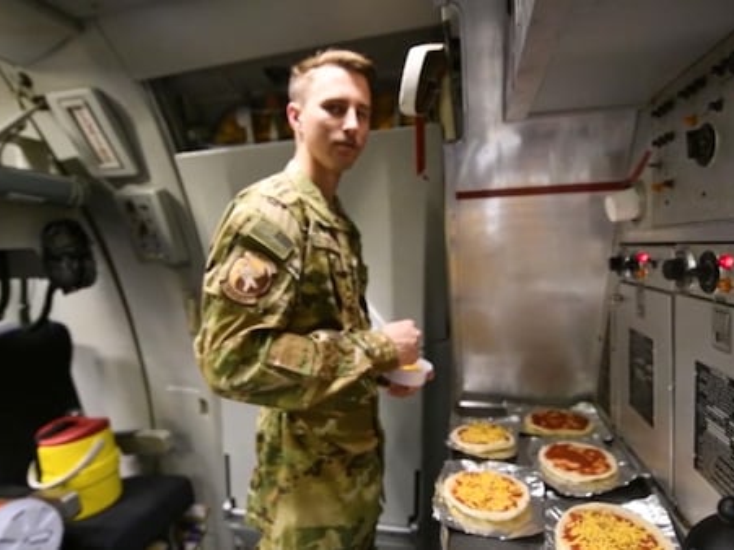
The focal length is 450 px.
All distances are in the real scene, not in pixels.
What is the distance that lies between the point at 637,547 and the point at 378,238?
1.12 m

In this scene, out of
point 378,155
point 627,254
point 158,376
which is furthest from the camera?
point 158,376

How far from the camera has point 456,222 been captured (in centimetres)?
158

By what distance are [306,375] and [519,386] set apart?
0.99 meters

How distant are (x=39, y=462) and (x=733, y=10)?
97.2 inches

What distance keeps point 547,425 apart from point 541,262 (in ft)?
1.71

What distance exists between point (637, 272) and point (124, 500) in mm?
2090

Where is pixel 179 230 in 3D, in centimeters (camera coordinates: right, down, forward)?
(-83, -20, 195)

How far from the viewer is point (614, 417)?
1470 mm

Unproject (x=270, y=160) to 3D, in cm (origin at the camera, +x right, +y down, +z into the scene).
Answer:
(-37, -44, 169)

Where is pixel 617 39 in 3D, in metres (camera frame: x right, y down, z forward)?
(0.45, -0.42, 0.85)

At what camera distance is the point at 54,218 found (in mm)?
1955

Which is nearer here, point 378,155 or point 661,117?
point 661,117

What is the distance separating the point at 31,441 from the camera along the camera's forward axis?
1930mm

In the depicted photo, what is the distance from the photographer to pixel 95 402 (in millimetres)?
2371

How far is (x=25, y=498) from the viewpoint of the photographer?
4.90 ft

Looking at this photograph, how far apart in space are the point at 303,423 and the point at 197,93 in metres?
1.48

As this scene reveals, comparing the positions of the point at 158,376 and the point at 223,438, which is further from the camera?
the point at 158,376

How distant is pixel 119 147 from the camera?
178 centimetres

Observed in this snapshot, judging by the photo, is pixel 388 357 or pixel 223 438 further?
pixel 223 438

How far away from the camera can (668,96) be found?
1.14 meters

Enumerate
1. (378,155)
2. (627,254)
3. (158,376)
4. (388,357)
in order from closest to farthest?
(388,357) < (627,254) < (378,155) < (158,376)

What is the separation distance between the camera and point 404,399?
1.72 m
